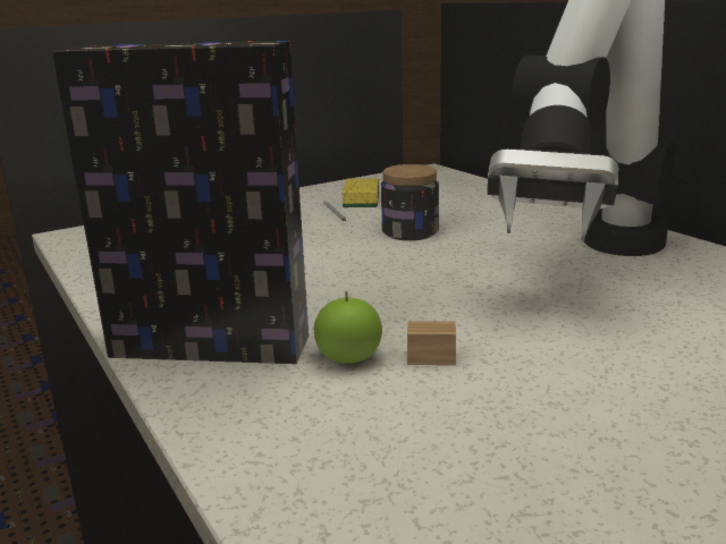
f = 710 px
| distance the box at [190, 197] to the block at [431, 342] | 26.0 centimetres |
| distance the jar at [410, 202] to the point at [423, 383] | 40.3 centimetres |
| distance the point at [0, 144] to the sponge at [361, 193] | 59.8 centimetres |
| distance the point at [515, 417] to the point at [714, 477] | 15.2 centimetres |
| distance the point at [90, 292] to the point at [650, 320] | 65.5 centimetres |
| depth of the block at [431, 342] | 67.5 centimetres |
